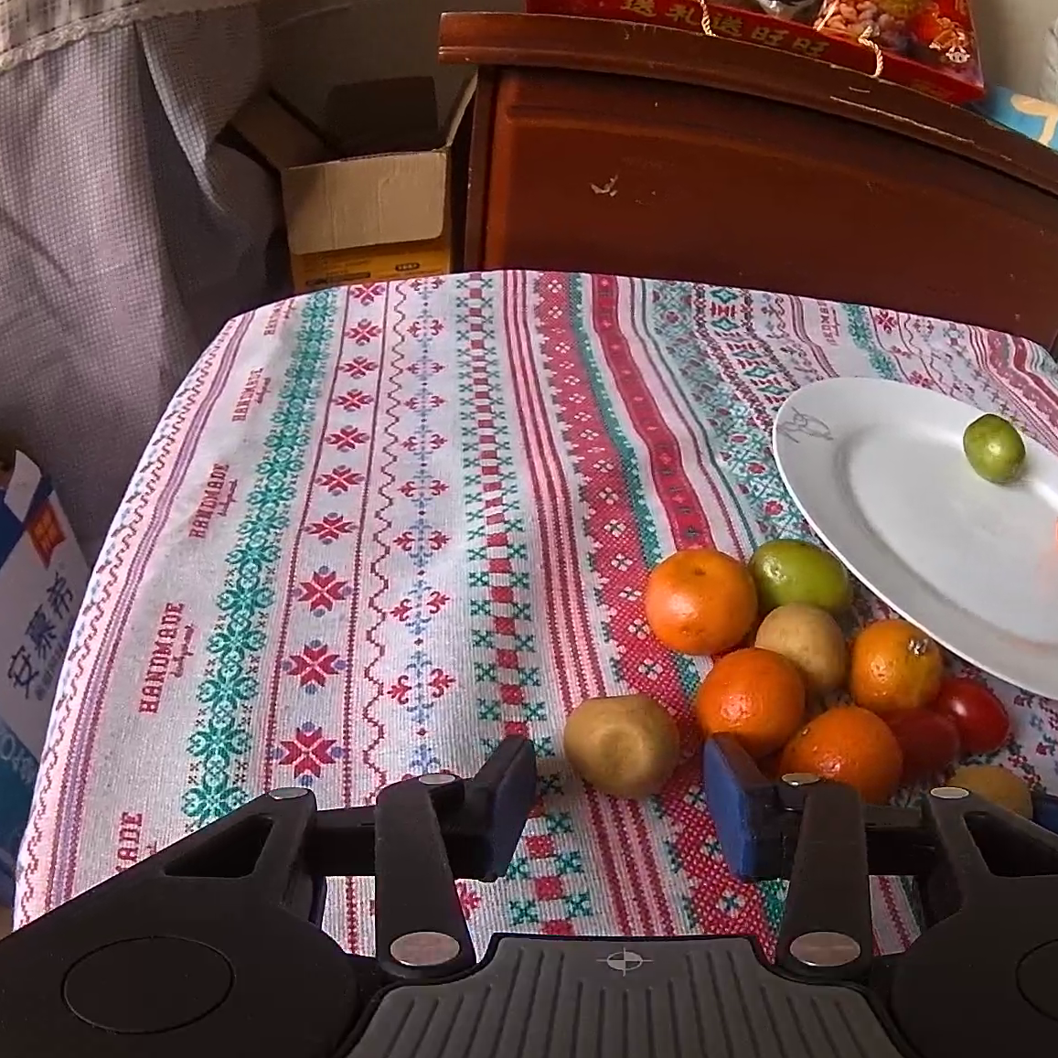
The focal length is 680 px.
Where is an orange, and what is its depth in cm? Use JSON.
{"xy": [750, 695], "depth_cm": 16.6}
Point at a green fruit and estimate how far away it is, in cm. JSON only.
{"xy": [993, 447], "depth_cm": 28.6}
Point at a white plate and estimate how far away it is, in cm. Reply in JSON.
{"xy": [963, 554], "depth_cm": 25.1}
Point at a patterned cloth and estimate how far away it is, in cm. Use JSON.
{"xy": [399, 513], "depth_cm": 22.8}
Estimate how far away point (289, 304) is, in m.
0.306
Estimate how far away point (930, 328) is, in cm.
40.7
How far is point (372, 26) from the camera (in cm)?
50.3
